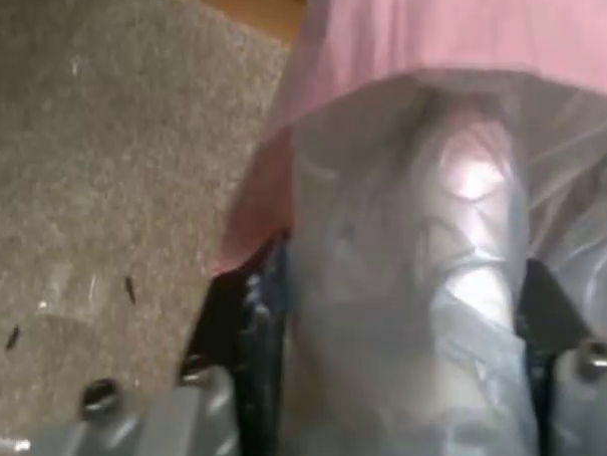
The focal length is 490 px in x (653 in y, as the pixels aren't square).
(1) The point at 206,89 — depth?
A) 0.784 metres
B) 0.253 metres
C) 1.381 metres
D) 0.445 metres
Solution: D)
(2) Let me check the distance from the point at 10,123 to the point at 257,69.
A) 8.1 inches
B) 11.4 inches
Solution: A)
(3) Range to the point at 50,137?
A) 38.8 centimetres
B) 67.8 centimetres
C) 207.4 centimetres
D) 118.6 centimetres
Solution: A)
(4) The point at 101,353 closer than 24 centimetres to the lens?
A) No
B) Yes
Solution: A)
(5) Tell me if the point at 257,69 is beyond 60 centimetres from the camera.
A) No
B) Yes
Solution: A)
